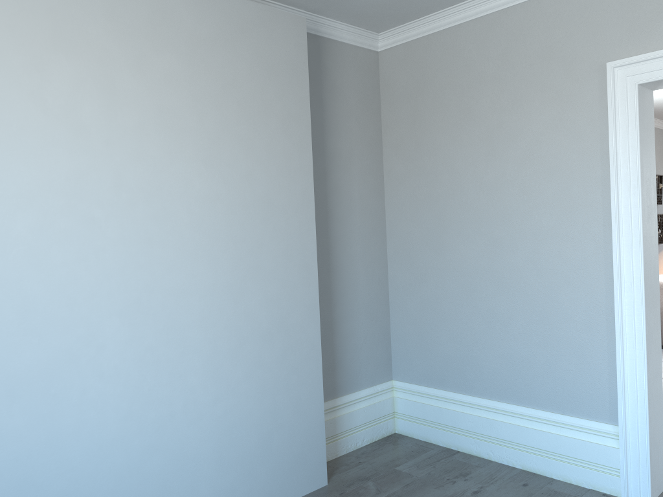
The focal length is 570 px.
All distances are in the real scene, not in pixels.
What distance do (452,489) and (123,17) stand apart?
2.83 meters

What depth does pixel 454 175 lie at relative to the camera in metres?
3.59

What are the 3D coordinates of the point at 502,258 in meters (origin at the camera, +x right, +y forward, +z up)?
(1.01, 3.38, -0.08)

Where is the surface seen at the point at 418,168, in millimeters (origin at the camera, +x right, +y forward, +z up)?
(575, 3791, 503)

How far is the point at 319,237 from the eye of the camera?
3.58 meters

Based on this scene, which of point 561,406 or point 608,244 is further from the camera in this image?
point 561,406

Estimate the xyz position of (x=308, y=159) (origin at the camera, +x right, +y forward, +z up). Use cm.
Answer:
(-13, 316, 47)

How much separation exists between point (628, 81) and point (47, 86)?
2635 mm

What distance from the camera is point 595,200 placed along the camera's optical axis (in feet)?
9.78

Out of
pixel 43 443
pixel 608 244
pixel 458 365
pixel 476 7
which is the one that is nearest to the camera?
pixel 43 443

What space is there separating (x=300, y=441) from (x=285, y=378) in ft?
1.19

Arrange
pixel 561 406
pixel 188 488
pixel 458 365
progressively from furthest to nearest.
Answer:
pixel 458 365, pixel 561 406, pixel 188 488

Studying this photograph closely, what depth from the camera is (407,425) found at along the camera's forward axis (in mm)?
3915

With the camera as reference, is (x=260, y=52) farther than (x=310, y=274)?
No

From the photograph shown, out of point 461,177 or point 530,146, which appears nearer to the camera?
point 530,146

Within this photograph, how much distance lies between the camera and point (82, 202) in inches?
91.1

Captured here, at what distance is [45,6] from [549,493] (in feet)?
10.7

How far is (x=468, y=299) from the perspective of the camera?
356cm

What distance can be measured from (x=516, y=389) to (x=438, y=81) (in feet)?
6.40

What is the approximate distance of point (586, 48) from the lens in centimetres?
297

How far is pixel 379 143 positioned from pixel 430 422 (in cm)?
191

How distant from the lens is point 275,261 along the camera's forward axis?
2991 mm

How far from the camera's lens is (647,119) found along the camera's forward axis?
2885 millimetres
